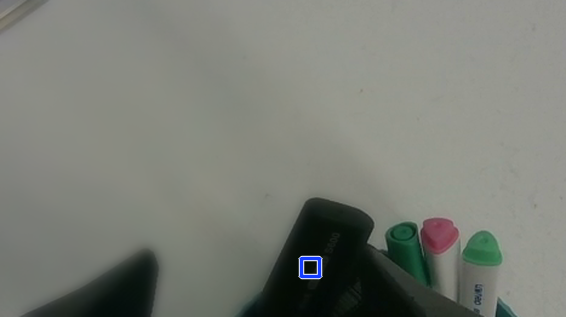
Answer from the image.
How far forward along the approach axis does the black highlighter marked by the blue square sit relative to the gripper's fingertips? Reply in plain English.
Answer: About 1.2 cm, forward only.
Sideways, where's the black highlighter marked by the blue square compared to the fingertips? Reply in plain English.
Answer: Just about 1.9 cm to the right.
